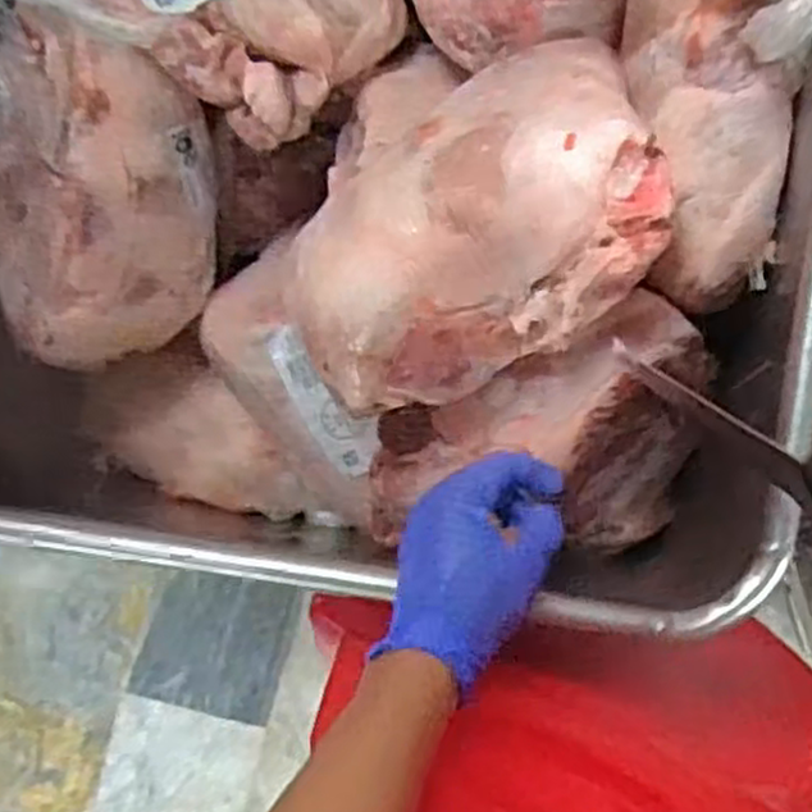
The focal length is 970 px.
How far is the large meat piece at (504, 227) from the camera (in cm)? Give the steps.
Endpoints: (319, 373), (641, 119)
Actual size ~ 27.0 cm
Size in pixels = sqrt((641 - 319)**2 + (373 - 119)**2) = 410 px
Depth = focal length * actual size / size in pixels = 970 * 27.0 / 410 = 63.9 cm
